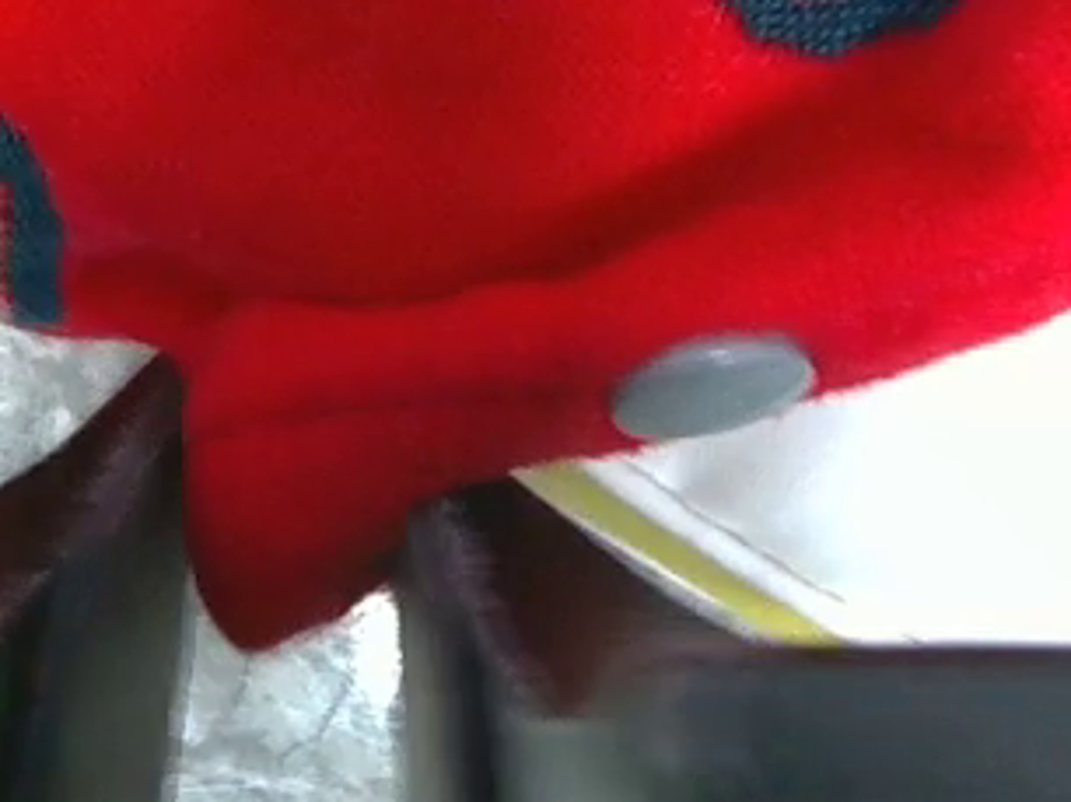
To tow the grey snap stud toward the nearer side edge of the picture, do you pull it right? Yes.
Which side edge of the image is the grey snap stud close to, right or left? Right.
